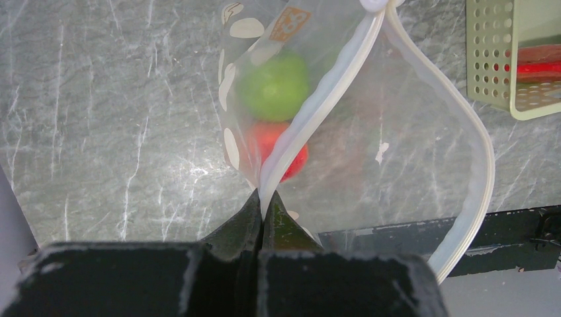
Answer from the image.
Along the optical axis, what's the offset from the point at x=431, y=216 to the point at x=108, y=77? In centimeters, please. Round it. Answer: -10 centimetres
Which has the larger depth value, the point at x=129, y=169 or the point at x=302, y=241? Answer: The point at x=129, y=169
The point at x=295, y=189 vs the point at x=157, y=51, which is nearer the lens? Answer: The point at x=157, y=51
